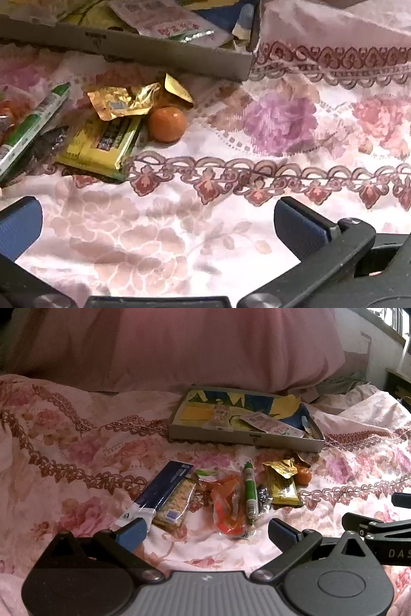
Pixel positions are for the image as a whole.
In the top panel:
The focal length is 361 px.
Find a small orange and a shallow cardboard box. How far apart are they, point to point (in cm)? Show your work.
Small orange: pixel (167, 123), depth ≈ 31.8 cm
Shallow cardboard box: pixel (116, 49), depth ≈ 38.3 cm
Gap in the image plane ≈ 9.5 cm
Depth gap = 38.3 − 31.8 = 6.5 cm
Distance = √(gap in the image plane² + depth gap²) = √(9.5² + 6.5²) = 11.5 cm
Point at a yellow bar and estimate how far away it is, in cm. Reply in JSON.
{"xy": [105, 143], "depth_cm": 30.5}
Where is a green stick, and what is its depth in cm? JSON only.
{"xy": [31, 126], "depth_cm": 29.5}
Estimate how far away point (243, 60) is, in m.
0.355
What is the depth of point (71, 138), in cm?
30.9
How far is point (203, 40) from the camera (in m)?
0.414
